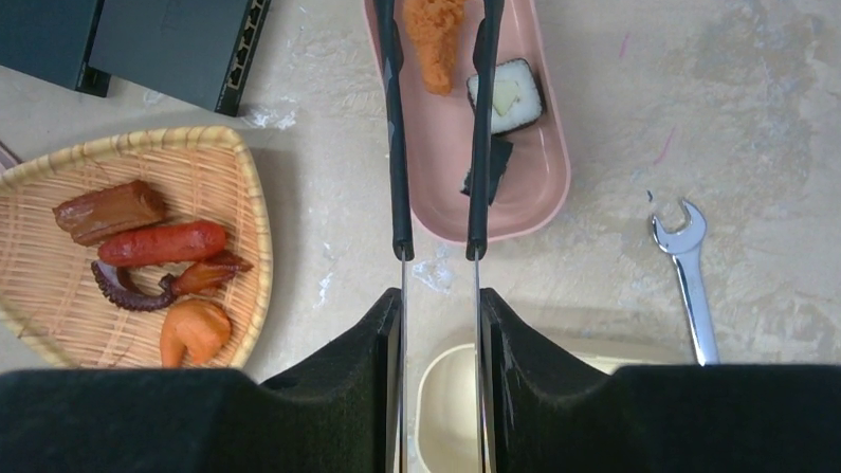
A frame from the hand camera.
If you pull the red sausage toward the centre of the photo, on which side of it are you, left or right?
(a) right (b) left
a
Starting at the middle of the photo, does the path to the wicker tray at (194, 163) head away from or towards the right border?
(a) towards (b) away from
b
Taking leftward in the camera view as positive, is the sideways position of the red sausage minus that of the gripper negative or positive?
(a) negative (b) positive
b
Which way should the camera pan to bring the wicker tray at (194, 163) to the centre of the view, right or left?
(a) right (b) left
b
